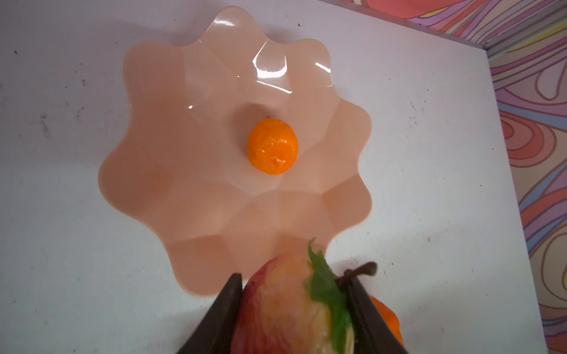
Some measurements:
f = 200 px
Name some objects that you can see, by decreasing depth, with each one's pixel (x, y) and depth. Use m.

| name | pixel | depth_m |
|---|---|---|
| orange fruit | [273, 149] | 0.206 |
| pink scalloped bowl | [181, 168] | 0.196 |

